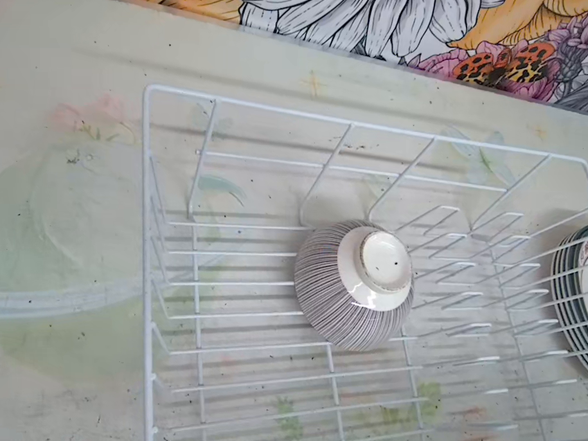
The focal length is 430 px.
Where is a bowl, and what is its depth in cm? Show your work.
Pixel: (351, 265)
Edges: (294, 285), (412, 285)
Size in pixels = 412 - 294 = 118 px
True size: about 9.6 cm
Depth = focal length * true size / size in pixels = 430 * 9.6 / 118 = 35.0 cm
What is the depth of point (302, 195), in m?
0.447
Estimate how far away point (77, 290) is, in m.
0.335
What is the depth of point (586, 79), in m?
0.677
